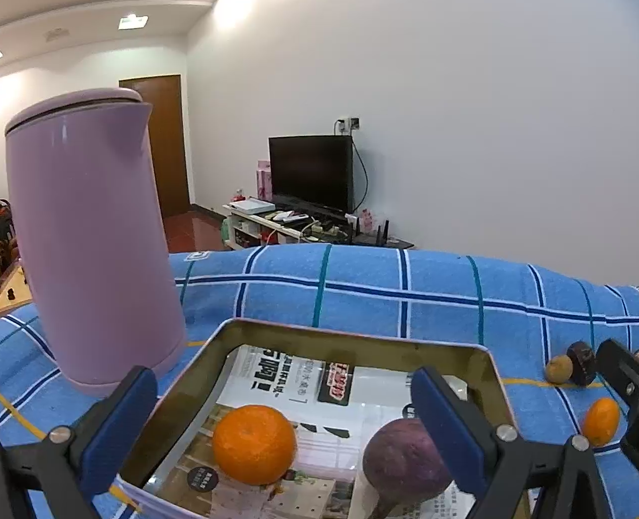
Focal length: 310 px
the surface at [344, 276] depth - 293 mm
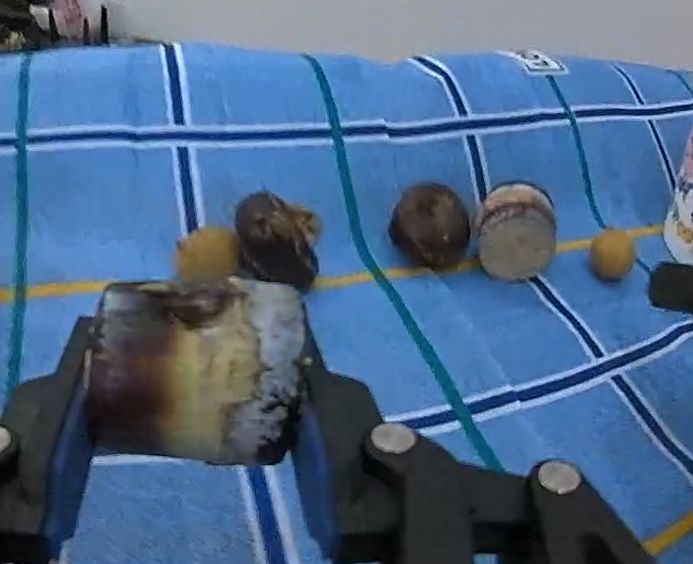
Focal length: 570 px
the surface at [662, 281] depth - 216 mm
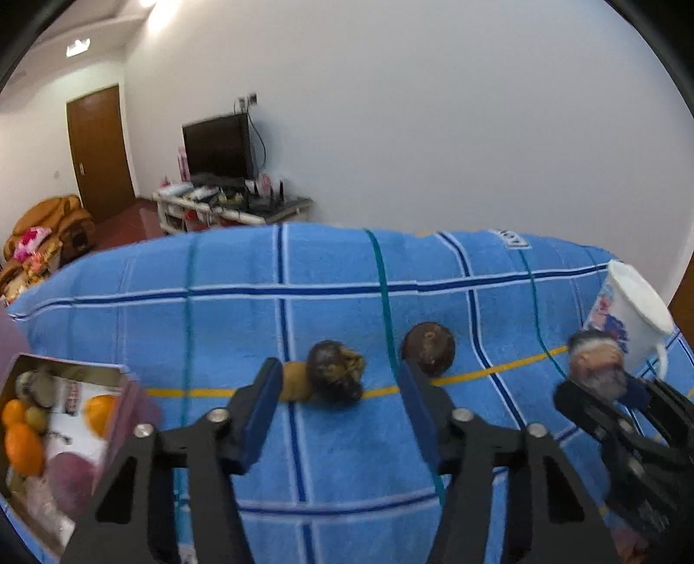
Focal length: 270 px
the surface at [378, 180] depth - 1160 mm
